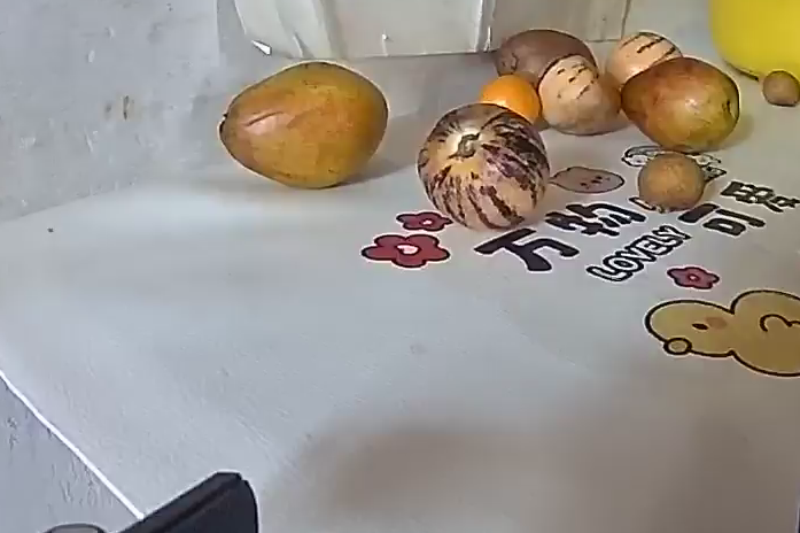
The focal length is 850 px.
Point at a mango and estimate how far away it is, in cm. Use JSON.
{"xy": [305, 123], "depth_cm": 33.4}
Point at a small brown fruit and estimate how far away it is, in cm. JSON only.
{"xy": [670, 180], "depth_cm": 36.6}
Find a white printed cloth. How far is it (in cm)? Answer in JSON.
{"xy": [406, 399], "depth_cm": 22.2}
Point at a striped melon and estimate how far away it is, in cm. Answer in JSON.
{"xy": [483, 165], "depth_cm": 30.7}
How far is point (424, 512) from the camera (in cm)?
18.1
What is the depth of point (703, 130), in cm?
44.0
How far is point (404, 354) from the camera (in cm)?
24.4
